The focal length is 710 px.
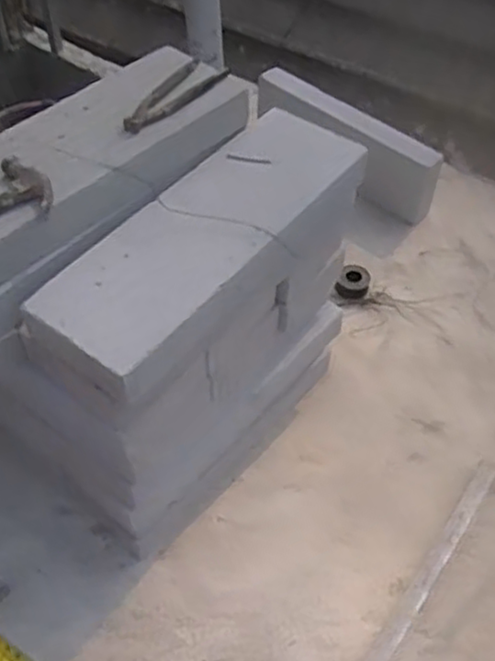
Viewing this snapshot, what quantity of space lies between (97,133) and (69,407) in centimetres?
43.6

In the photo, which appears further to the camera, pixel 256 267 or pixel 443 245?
pixel 443 245

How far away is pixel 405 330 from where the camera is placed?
5.617 ft

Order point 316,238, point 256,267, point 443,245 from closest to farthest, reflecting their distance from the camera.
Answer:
1. point 256,267
2. point 316,238
3. point 443,245

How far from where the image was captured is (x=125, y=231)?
1058 millimetres

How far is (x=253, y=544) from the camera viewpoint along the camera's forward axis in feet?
4.53

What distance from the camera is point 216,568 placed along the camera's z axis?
52.81 inches

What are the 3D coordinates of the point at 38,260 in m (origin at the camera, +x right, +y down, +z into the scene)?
(-0.295, -0.099, 0.994)

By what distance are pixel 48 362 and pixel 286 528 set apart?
62.0cm

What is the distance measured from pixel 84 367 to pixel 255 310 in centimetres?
33.1

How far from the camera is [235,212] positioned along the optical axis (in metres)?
1.10

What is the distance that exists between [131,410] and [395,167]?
1171 millimetres

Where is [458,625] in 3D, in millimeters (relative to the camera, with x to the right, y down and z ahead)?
(378, 528, 1290)

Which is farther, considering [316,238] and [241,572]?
[241,572]

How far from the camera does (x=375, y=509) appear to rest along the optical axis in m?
1.42

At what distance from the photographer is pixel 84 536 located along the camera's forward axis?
1.38m

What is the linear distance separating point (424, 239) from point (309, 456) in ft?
2.38

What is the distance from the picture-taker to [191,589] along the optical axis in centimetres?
131.5

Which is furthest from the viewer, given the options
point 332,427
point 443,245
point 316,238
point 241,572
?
point 443,245

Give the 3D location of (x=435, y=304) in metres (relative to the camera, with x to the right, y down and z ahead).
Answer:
(0.463, -0.065, 1.759)

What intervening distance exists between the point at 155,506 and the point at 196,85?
2.333ft

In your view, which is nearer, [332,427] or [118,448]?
[118,448]

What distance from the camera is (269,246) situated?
3.485ft
